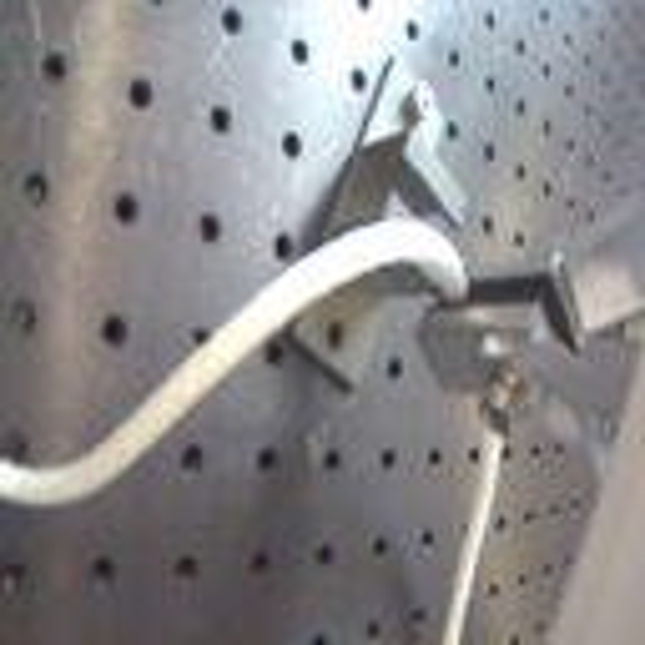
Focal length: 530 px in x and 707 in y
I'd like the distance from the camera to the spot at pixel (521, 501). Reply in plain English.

The z-distance from the camera to the spot at pixel (521, 501) is 23.6 centimeters.

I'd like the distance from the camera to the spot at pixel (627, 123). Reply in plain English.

The z-distance from the camera to the spot at pixel (627, 123) is 31.5 centimeters.

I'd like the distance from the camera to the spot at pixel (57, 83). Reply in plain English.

The z-distance from the camera to the spot at pixel (57, 83) is 13.1 centimeters.

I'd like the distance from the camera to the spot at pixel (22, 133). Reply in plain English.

The z-distance from the camera to the spot at pixel (22, 133) is 11.3 centimeters.

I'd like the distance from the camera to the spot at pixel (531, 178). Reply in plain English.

The z-distance from the camera to the spot at pixel (531, 178) is 23.7 centimeters.

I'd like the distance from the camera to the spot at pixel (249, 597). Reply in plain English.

The z-distance from the camera to the spot at pixel (249, 597) is 15.3 centimeters.

